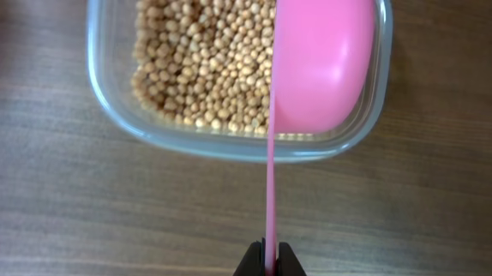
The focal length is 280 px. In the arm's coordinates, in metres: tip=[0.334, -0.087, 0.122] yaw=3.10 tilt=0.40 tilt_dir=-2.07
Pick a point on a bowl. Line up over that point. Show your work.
Bowl: at (111, 14)
Where the gripper would land: (241, 184)
Error right in the picture ≈ -0.071 m
Error up in the picture ≈ 0.101 m
Picture right, in the arm's axes = (cos(yaw), sin(yaw)) = (cos(3.10), sin(3.10)) = (-0.999, 0.042)
Picture up, in the arm's axes = (-sin(yaw), cos(yaw)) = (-0.042, -0.999)
Move = error right × picture right + error up × picture up = -0.071 × (-0.999, 0.042) + 0.101 × (-0.042, -0.999) = (0.067, -0.104) m
Goal = tip + move = (0.334, -0.087) + (0.067, -0.104) = (0.401, -0.191) m
Distance to move = √(0.067² + (-0.104)²) = 0.124 m
Already lined up (within 0.02 m)? 0.124 ≥ 0.02, so no
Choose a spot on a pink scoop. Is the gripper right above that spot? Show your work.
Pink scoop: at (323, 27)
Where the gripper would land: (241, 184)
Error right in the picture ≈ 0.016 m
Error up in the picture ≈ 0.076 m
Picture right, in the arm's axes = (cos(yaw), sin(yaw)) = (cos(3.10), sin(3.10)) = (-0.999, 0.042)
Picture up, in the arm's axes = (-sin(yaw), cos(yaw)) = (-0.042, -0.999)
Move = error right × picture right + error up × picture up = 0.016 × (-0.999, 0.042) + 0.076 × (-0.042, -0.999) = (-0.019, -0.075) m
Goal = tip + move = (0.334, -0.087) + (-0.019, -0.075) = (0.315, -0.162) m
Distance to move = √((-0.019)² + (-0.075)²) = 0.077 m
Lined up (within 0.02 m)? 0.077 ≥ 0.02, so no
